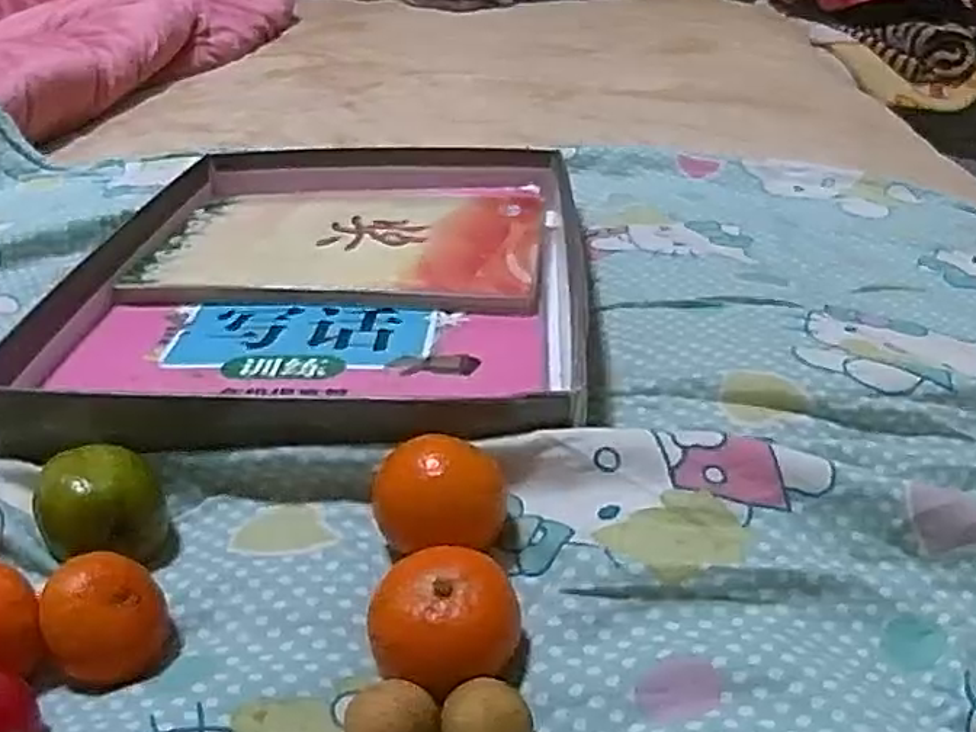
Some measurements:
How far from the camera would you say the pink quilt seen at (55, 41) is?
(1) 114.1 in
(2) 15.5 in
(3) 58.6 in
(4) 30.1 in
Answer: 4
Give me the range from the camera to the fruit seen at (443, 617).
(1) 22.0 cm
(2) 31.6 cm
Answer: 1
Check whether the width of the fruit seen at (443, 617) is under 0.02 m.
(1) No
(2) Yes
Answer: 1
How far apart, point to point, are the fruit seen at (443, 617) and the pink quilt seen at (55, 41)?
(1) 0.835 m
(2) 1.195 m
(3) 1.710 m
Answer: 1
